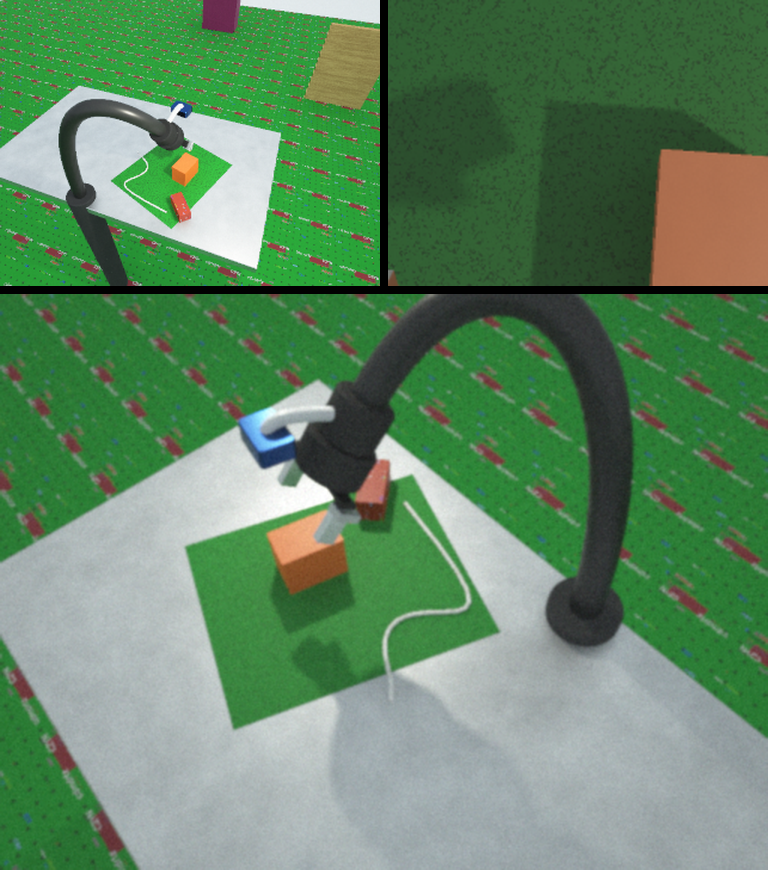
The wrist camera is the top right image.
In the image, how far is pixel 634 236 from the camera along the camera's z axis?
24.4 cm

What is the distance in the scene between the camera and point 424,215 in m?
0.257

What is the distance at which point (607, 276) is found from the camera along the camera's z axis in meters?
0.244

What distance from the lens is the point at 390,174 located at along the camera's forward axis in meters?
0.262

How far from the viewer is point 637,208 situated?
0.806 feet
